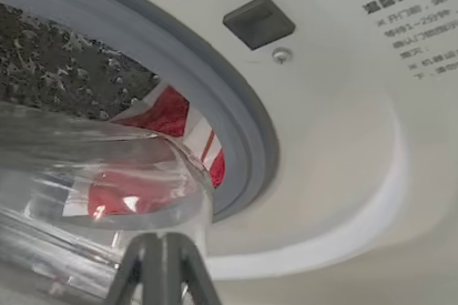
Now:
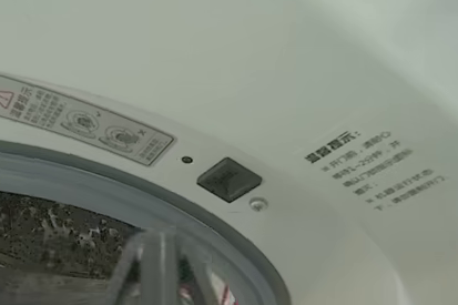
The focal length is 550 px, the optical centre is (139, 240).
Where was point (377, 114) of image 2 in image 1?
out of view
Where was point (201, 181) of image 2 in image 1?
[227, 20]
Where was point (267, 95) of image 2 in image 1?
out of view
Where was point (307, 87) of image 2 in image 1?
out of view
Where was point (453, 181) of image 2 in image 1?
out of view
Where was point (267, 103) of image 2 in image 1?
out of view
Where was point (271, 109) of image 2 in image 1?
out of view
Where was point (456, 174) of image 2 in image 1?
out of view
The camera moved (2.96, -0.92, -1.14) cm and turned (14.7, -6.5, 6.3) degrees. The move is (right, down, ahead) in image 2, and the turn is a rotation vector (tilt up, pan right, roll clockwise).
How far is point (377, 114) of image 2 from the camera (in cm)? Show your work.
Same point in image 1: out of view, so can't triangulate
Estimated depth ≈ 17.5 cm
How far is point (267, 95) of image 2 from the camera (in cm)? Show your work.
Same point in image 1: out of view, so can't triangulate
Estimated depth ≈ 17.7 cm
